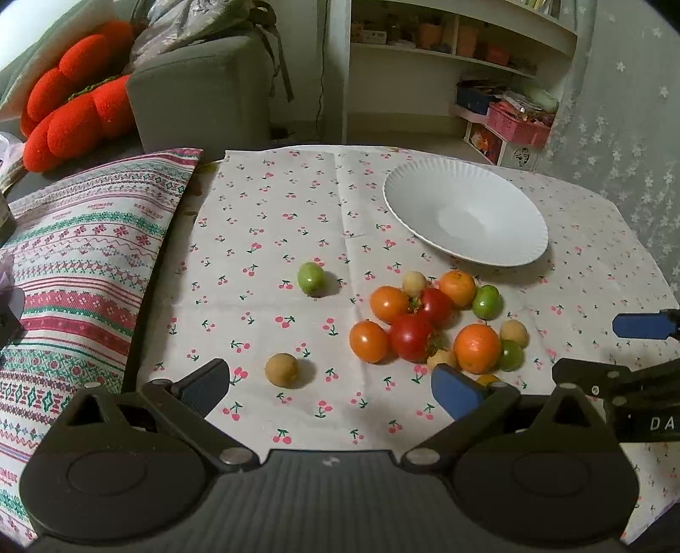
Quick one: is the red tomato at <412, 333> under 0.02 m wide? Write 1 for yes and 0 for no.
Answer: 0
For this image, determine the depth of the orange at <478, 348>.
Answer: Roughly 0.229 m.
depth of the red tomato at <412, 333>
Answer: Roughly 0.242 m.
